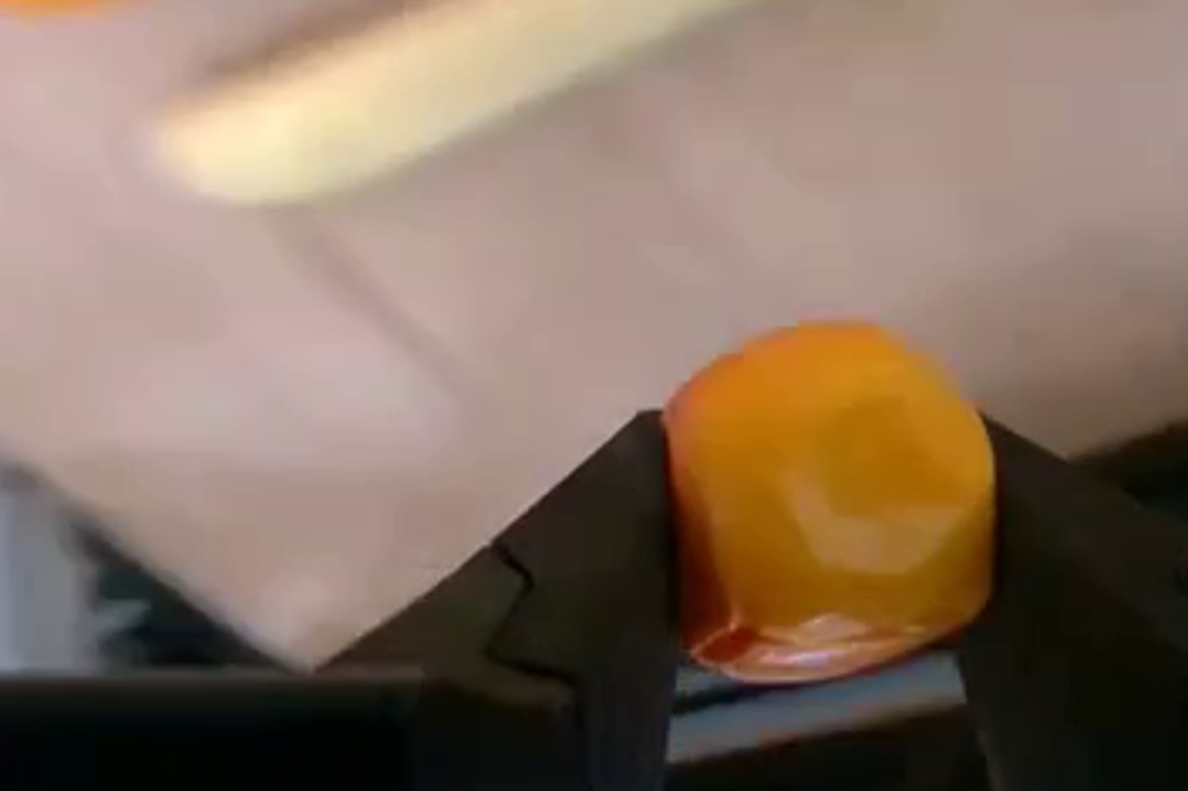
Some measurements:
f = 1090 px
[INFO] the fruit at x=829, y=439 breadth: 2.4 cm
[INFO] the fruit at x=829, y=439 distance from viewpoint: 8.2 cm
